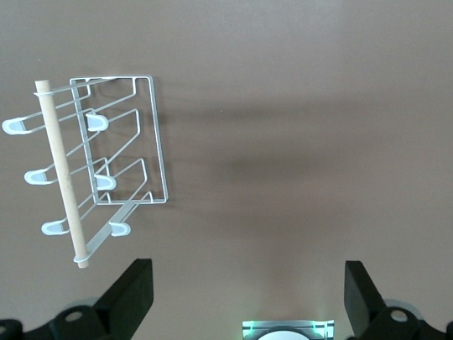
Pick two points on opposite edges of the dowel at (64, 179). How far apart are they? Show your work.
True size ≈ 23.8 cm
Opposite edges: (41, 80), (83, 258)
Apparent size = √((83 − 41)² + (258 − 80)²) = 183 px
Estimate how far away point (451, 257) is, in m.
0.658
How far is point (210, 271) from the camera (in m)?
0.672
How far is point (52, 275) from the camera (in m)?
0.676
